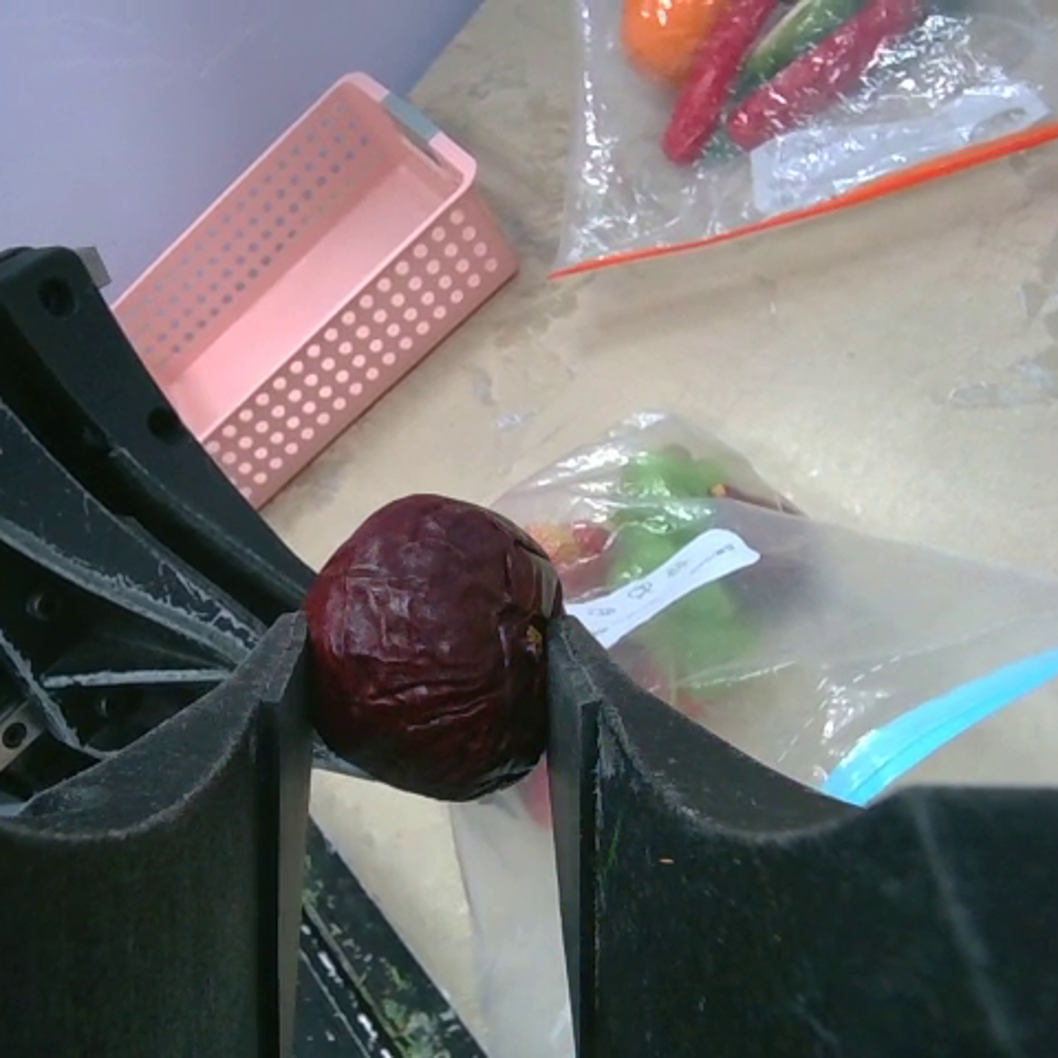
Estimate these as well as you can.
the dark purple fruit grip opening:
3.5 cm
the dark purple fruit vs the pink basket nearer camera:
The dark purple fruit
